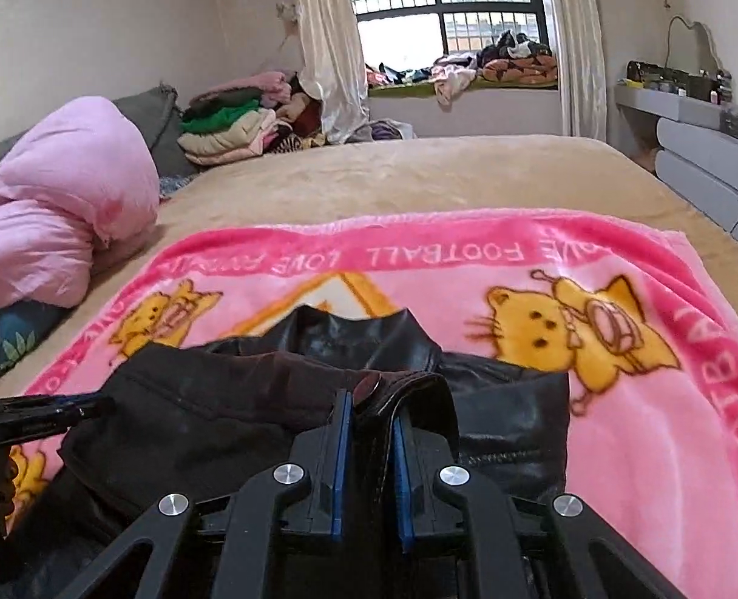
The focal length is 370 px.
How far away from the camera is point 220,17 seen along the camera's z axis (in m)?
2.228

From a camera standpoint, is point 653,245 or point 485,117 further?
point 485,117

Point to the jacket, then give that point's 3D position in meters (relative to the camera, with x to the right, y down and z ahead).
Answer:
(228, 415), at (-0.103, 0.084, 0.250)

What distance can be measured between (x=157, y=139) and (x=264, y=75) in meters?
0.780

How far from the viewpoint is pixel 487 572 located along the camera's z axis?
0.046 metres

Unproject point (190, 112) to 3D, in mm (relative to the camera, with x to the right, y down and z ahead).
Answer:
(-1067, -1132, 1851)

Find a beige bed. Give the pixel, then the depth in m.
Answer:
[404, 173], 1.027 m

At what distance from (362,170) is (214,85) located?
2.097m

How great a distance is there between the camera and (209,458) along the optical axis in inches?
8.80

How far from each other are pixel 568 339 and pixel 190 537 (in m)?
0.368

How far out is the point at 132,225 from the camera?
820 millimetres

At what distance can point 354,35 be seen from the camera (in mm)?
2161

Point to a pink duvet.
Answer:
[28, 221]

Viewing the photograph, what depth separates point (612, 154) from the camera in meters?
1.026

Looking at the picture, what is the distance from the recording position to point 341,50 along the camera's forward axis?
7.201 ft

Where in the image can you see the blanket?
(677, 427)

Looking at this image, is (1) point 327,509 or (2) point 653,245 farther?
(2) point 653,245

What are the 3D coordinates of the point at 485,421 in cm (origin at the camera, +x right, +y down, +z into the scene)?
(7.8, 8.1, 23.1)

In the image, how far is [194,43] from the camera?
2098 millimetres

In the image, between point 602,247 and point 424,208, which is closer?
point 602,247

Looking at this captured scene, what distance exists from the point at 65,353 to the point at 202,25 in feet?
9.478
